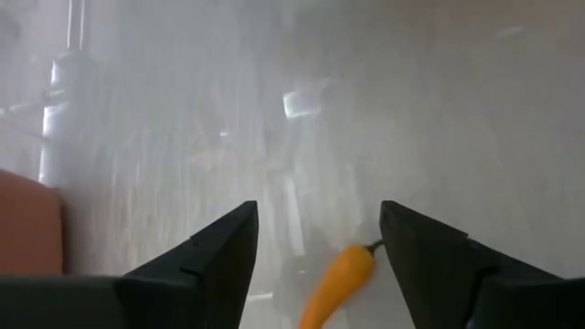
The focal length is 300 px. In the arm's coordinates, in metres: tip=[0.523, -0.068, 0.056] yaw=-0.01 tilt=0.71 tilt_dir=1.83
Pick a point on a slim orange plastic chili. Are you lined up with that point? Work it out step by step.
Slim orange plastic chili: at (336, 285)
Spot straight below the gripper: (334, 233)
Error right in the picture ≈ 0.000 m
Error up in the picture ≈ -0.025 m
Picture right, in the arm's axes = (cos(yaw), sin(yaw)) = (cos(-0.01), sin(-0.01)) = (1.000, -0.010)
Picture up, in the arm's axes = (-sin(yaw), cos(yaw)) = (0.010, 1.000)
Move = error right × picture right + error up × picture up = 0.000 × (1.000, -0.010) + (-0.025) × (0.010, 1.000) = (0.000, -0.025) m
New position = tip + move = (0.523, -0.068) + (0.000, -0.025) = (0.523, -0.093) m
Distance to move = √(0.000² + (-0.025)²) = 0.025 m
Lined up (within 0.02 m)? 0.025 ≥ 0.02, so no
